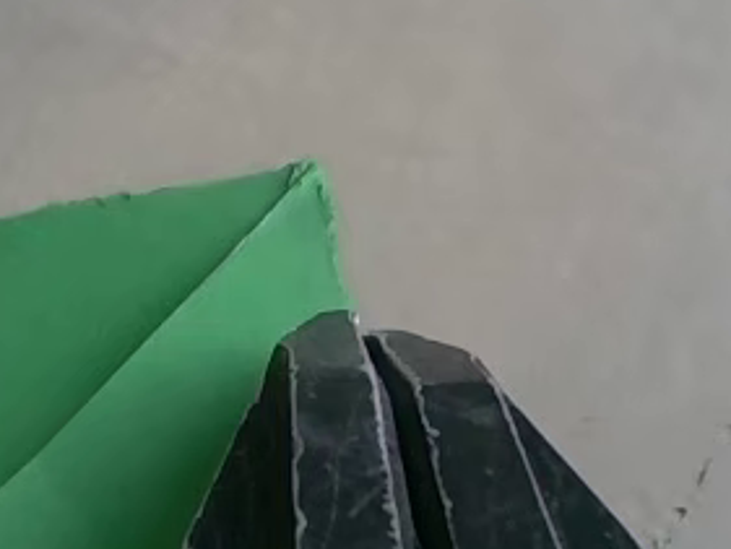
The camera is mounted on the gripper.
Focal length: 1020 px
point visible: yes
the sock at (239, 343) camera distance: not in view
